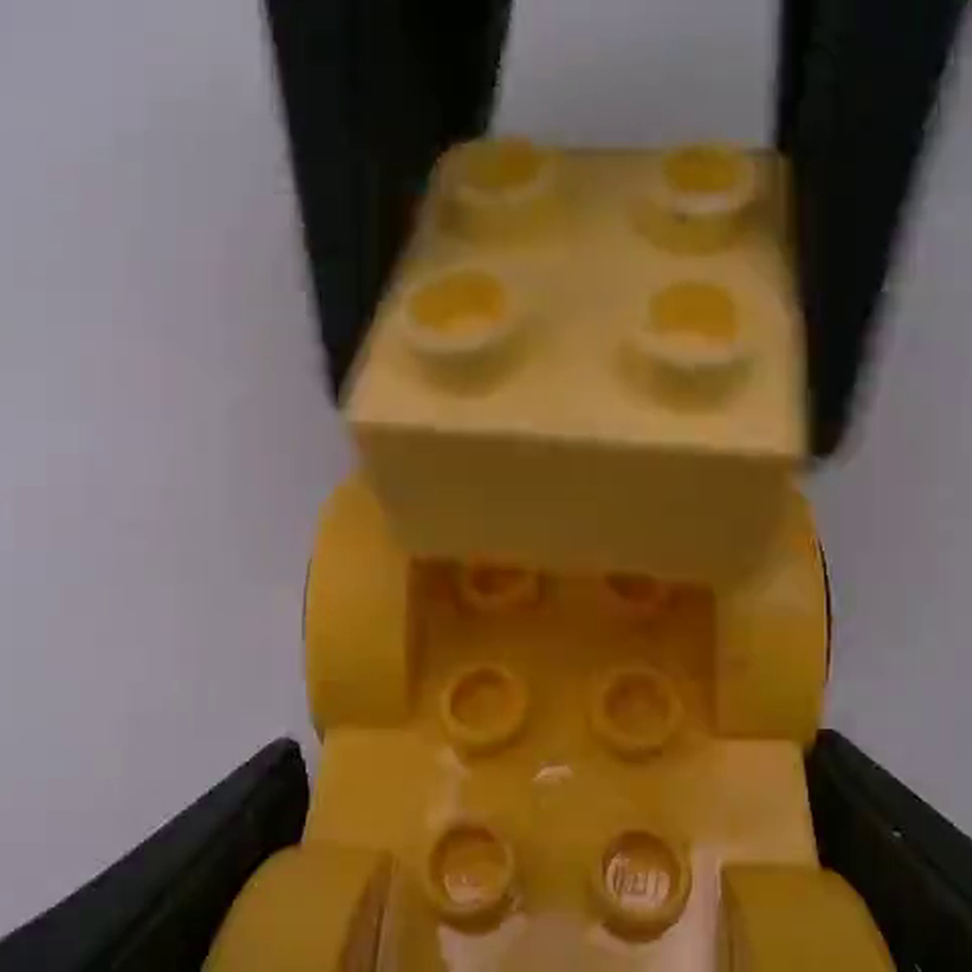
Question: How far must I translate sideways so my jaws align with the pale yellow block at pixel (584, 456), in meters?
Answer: 0.002 meters to the right

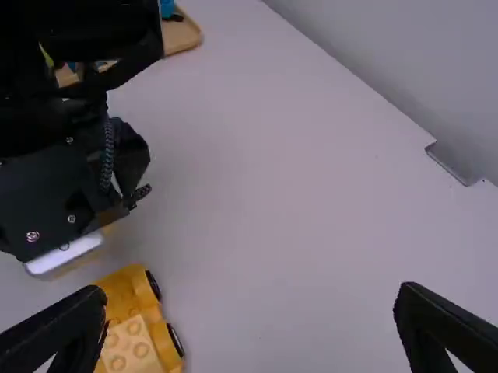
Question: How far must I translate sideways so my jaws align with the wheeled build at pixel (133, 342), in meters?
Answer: 0.081 meters to the left

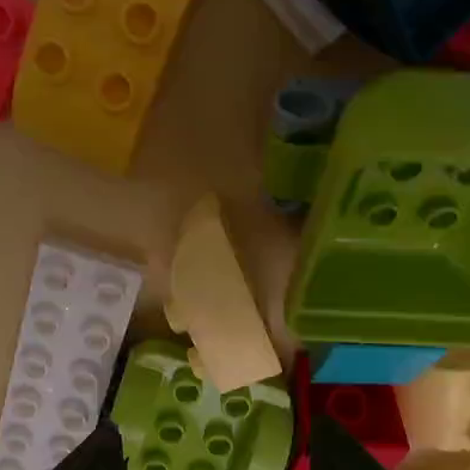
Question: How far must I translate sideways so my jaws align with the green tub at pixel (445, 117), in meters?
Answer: 0.041 meters to the right

